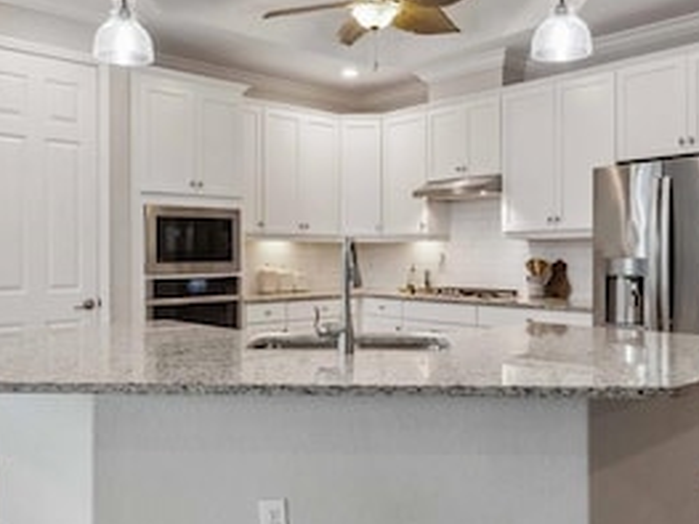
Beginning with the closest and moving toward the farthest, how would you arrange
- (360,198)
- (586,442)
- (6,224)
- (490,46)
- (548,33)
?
(586,442) → (548,33) → (6,224) → (490,46) → (360,198)

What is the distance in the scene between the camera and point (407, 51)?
17.2 ft

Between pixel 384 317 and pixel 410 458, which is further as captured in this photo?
pixel 384 317

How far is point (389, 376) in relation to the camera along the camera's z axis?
1.86 m

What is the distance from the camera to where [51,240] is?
4.17 m

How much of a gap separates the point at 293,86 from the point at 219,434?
4418 mm

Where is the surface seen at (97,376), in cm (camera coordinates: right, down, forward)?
(-64, 29, 185)

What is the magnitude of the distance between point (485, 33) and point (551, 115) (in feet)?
2.37

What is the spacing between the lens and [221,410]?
6.90 ft

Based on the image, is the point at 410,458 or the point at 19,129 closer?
the point at 410,458

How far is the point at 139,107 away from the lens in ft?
15.2

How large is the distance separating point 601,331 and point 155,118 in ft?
10.3

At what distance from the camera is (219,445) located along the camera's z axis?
2.11m

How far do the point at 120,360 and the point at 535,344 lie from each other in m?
1.34

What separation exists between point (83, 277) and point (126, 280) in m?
0.31

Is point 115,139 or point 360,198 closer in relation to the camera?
point 115,139

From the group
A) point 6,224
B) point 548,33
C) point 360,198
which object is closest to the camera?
point 548,33

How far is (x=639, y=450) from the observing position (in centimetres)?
227

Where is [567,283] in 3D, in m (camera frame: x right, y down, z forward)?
(1.54, 0.15, 5.13)

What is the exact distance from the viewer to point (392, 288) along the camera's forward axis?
625cm

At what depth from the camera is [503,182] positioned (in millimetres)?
5028

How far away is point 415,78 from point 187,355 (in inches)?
169

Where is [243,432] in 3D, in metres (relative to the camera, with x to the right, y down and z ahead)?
(-0.31, 0.49, 2.11)
